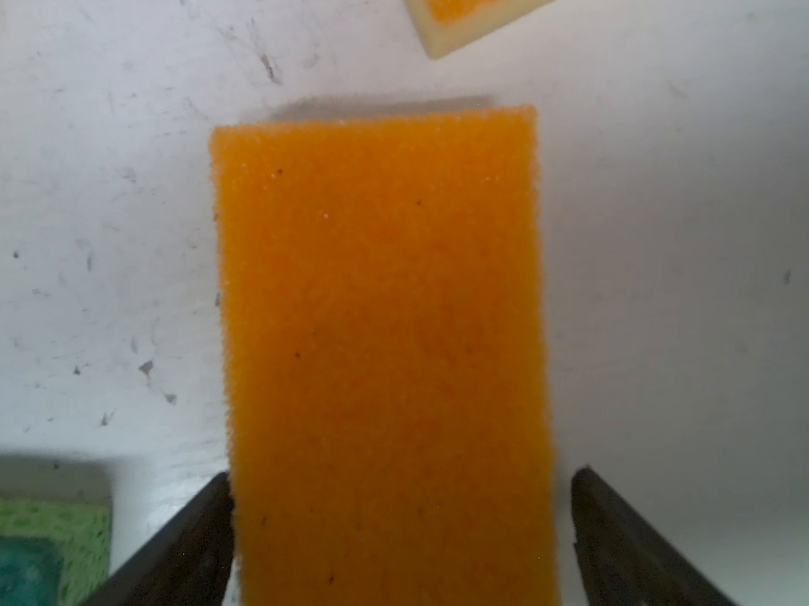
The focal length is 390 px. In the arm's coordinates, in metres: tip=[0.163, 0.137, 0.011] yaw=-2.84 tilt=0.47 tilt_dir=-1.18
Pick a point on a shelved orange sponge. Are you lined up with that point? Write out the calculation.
Shelved orange sponge: at (378, 219)
Spot straight below the gripper: (401, 489)
Offset right in the image ~ -0.004 m
Offset up in the image ~ 0.060 m
Image right, in the arm's axes = (cos(yaw), sin(yaw)) = (cos(-2.84), sin(-2.84)) = (-0.955, -0.297)
Image up, in the arm's axes = (-sin(yaw), cos(yaw)) = (0.297, -0.955)
Move = offset right * image right + offset up * image up = -0.004 * (-0.955, -0.297) + 0.060 * (0.297, -0.955) = (0.022, -0.056) m
Goal = tip + move = (0.163, 0.137) + (0.022, -0.056) = (0.185, 0.081) m
Distance to move = sqrt(0.022**2 + (-0.056)**2) = 0.060 m
Lined up (within 0.02 m)? 0.060 >= 0.02, so no
